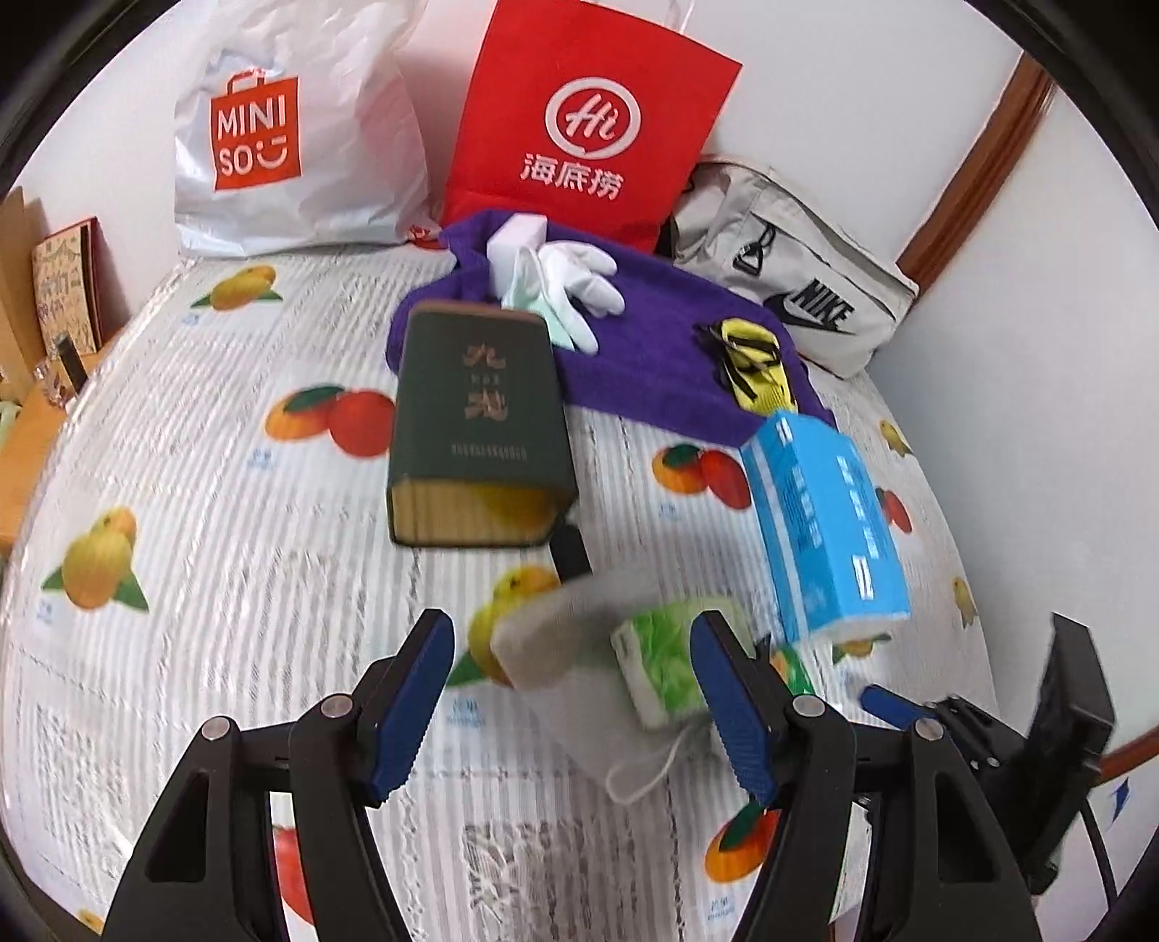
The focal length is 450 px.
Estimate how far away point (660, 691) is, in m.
0.18
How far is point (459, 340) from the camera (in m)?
0.21
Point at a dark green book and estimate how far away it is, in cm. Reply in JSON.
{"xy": [475, 428], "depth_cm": 18.2}
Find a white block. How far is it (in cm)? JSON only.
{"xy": [516, 243], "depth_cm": 29.3}
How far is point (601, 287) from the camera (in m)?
0.32
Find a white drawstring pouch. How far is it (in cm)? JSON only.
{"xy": [616, 725], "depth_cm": 19.5}
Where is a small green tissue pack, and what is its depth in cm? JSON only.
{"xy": [671, 656], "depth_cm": 19.5}
